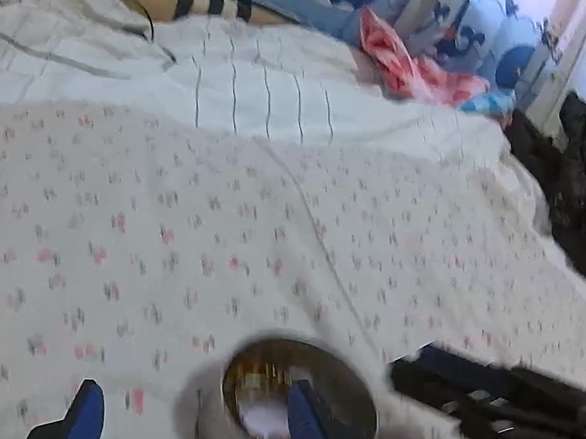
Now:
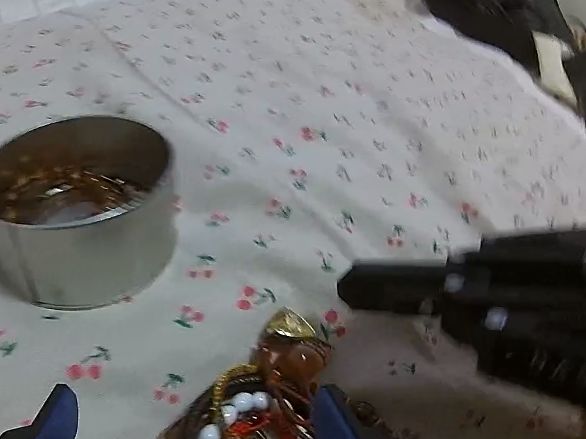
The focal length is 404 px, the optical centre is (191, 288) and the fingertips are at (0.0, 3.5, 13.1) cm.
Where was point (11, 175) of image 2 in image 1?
[237, 373]
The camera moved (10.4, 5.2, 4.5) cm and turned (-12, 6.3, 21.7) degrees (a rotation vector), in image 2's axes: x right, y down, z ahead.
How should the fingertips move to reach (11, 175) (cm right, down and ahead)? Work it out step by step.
In image 1: (237, 373)
Lens distortion: too large to triangulate
Depth by eye ≈ 19.5 cm
Right of the camera ≈ -9.7 cm
Down from the camera ≈ -6.0 cm
Offset = (right, down, depth) - fingertips = (-9.7, -6.0, 19.5) - (0.0, 3.5, 13.1) = (-9.7, -9.5, 6.4) cm
Is that point where the fingertips would close? no
